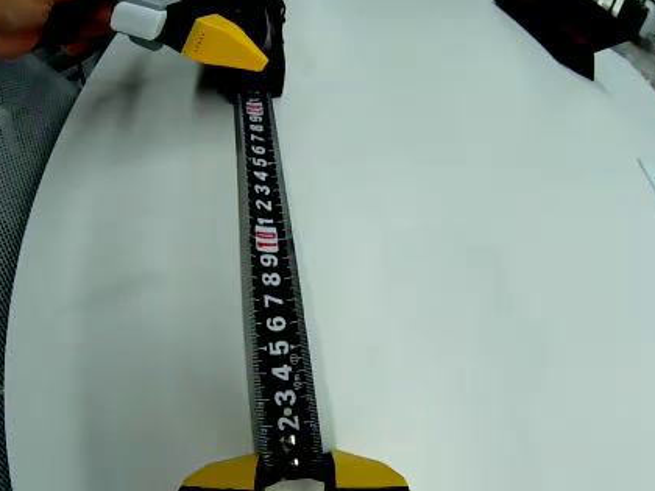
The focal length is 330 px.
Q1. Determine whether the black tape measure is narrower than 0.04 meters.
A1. yes

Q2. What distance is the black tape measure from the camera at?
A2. 0.113 meters

